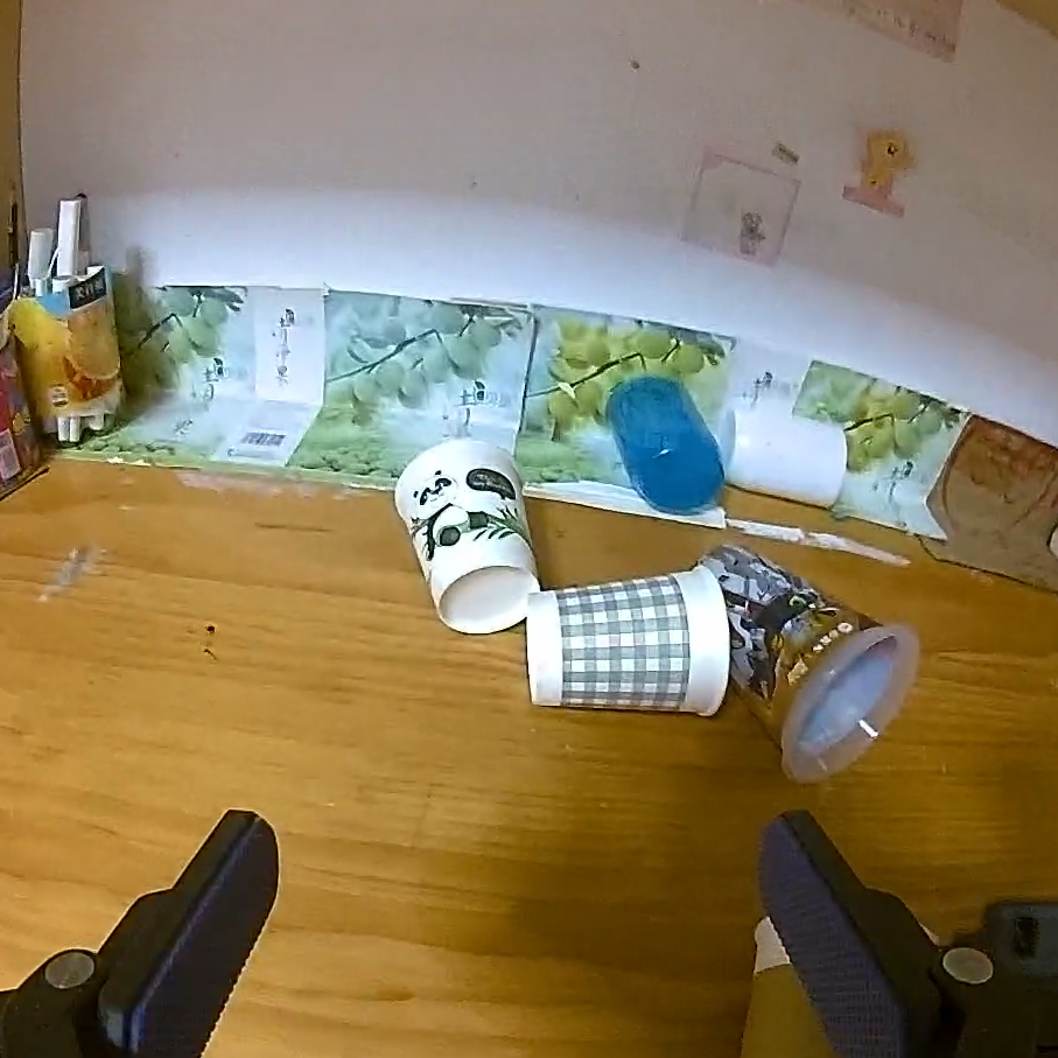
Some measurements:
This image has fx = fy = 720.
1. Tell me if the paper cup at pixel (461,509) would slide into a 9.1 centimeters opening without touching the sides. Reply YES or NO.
YES
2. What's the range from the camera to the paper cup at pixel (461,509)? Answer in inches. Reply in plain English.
Seen from the camera, the paper cup at pixel (461,509) lies at a depth of 14.2 inches.
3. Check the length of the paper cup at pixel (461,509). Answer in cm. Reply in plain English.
The estimate for the length of the paper cup at pixel (461,509) is 10.5 centimeters.
